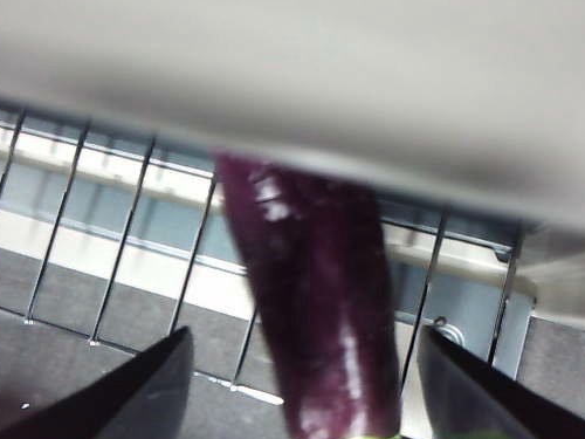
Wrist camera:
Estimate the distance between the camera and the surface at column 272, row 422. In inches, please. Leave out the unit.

8.9

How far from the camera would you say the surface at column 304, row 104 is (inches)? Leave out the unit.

3.6

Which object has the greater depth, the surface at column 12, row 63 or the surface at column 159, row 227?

surface at column 159, row 227

